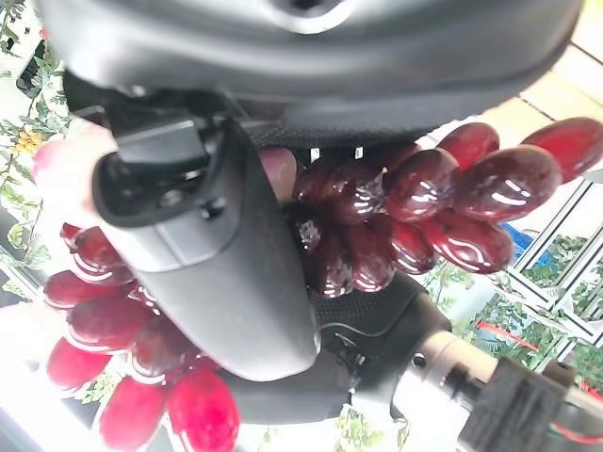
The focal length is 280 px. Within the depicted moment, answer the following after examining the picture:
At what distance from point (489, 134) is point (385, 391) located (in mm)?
166

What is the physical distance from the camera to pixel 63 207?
91 mm

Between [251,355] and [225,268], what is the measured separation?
0.123 ft

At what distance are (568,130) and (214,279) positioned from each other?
144 millimetres

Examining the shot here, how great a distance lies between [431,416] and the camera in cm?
18.1

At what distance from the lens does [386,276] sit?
4.03 inches

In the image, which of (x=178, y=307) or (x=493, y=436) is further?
(x=493, y=436)

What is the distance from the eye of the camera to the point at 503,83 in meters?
0.05

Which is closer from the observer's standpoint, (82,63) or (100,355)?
(82,63)

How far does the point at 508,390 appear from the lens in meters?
0.17

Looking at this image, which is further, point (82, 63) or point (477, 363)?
point (477, 363)

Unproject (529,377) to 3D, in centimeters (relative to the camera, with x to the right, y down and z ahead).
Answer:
(13.8, 8.5, 16.9)

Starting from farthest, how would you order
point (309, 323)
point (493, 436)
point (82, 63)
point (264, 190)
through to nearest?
point (493, 436) > point (309, 323) > point (264, 190) > point (82, 63)

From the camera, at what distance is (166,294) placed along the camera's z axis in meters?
0.07

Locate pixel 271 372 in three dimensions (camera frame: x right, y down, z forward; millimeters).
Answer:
(-9, 46, 95)

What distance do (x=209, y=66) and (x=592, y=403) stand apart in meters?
0.25

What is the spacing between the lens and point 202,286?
0.06 m

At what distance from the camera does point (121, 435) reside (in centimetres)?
11.0

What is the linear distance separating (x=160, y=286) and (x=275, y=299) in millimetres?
29

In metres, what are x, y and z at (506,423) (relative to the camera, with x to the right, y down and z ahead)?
(0.120, 0.109, 0.164)

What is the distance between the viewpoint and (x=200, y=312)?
0.232 feet

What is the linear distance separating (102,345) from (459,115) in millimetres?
126

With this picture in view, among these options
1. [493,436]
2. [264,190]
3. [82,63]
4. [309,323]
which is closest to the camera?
[82,63]
